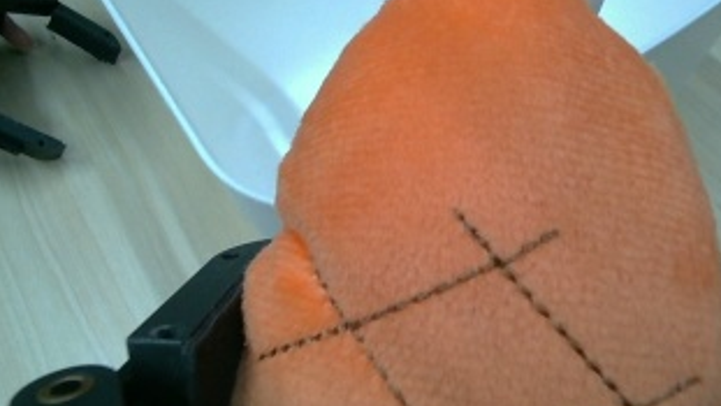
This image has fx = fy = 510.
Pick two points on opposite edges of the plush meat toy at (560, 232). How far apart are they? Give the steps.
Real size ≈ 5.8 cm
Endpoints: (281, 232), (715, 232)
Size in pixels = 715 - 281 = 434 px
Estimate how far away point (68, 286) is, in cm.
28.0
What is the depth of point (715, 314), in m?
0.064
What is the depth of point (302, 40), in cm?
31.7
